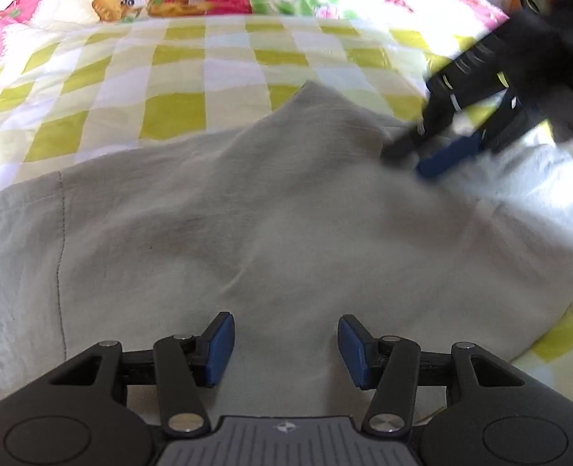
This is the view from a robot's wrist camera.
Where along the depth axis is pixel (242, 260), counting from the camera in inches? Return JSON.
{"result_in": 6.8}
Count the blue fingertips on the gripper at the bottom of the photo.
There are two blue fingertips on the gripper at the bottom.
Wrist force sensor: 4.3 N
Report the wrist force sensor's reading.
4.3 N
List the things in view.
A grey piece of fabric, a checked cloth beneath it, some colourful patterned fabric at the top edge, and two black grippers with blue tips are in view.
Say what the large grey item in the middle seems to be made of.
It seems to be made of soft woven fabric.
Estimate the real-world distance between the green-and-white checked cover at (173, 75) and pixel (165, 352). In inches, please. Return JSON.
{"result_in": 11.1}
